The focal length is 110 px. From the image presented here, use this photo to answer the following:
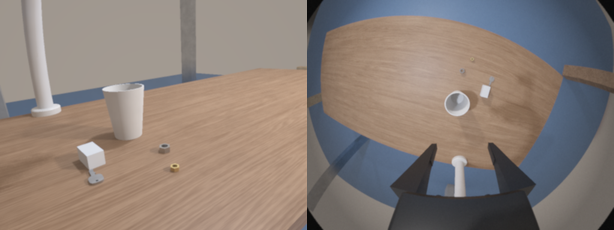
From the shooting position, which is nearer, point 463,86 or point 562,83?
point 463,86

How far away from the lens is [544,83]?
1.531 feet

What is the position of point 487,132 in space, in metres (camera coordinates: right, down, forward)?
(0.144, 0.092, 0.565)

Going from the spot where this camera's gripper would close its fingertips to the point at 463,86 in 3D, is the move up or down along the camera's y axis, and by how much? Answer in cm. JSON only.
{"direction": "up", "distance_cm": 16.7}

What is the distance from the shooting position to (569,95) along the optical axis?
1.125m

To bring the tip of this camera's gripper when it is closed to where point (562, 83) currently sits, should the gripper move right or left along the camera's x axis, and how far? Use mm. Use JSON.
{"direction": "right", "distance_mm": 1427}

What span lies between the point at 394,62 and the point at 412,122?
0.313 m

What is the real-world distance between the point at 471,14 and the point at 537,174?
2.955 metres

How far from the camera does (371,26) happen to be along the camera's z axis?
0.316m

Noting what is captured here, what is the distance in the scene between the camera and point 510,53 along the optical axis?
41.6 centimetres

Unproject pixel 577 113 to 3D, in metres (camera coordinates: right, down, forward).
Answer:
(2.177, -0.031, 1.250)

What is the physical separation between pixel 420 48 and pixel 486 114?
0.430 m

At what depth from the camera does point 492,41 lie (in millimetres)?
397

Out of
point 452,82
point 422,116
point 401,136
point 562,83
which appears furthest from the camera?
point 562,83

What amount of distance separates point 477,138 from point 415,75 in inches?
17.24

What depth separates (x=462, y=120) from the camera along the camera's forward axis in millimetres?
535

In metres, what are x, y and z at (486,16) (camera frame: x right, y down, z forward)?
(0.262, -1.005, 0.799)

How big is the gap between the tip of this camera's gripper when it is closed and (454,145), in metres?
0.451

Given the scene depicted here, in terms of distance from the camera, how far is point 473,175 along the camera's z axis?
1.607m

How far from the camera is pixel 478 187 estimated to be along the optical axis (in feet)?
5.821

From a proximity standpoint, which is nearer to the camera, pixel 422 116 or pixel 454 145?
pixel 422 116

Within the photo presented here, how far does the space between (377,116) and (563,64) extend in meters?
2.093

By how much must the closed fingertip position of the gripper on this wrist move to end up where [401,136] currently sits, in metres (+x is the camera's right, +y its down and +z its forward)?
(-0.339, 0.076, 0.406)

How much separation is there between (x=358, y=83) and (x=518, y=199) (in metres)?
0.774

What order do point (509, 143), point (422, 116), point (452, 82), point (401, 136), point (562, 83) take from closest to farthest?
point (452, 82) → point (422, 116) → point (401, 136) → point (509, 143) → point (562, 83)

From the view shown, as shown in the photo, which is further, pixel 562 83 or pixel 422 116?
pixel 562 83

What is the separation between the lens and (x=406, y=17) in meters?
0.331
